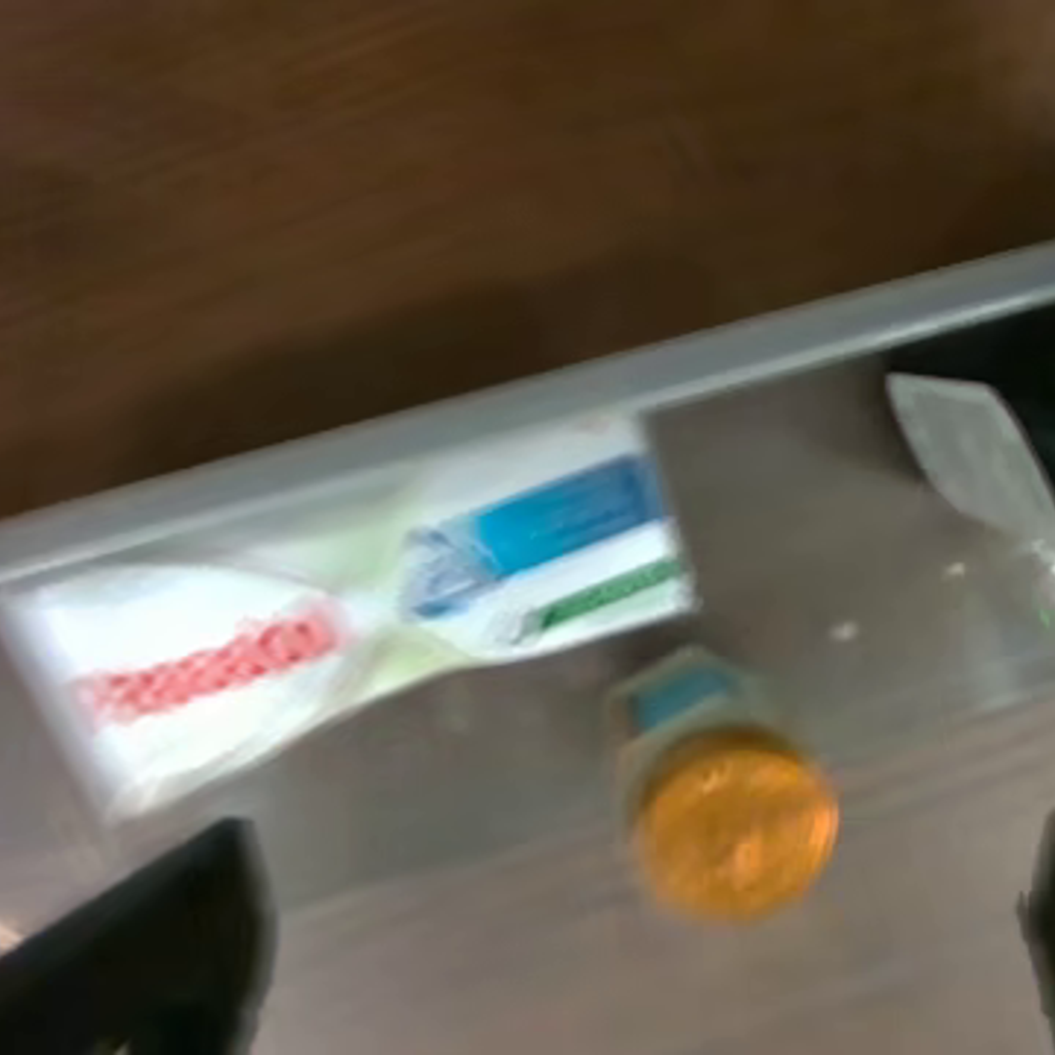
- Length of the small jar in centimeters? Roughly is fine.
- 6 cm
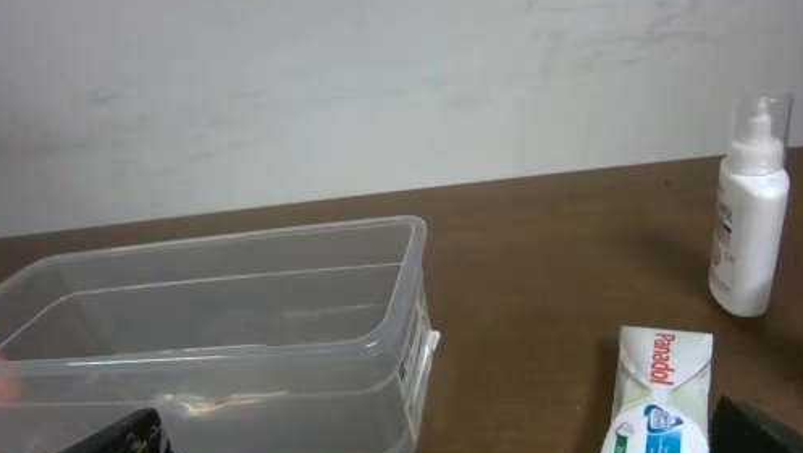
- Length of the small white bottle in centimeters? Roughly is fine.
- 14 cm
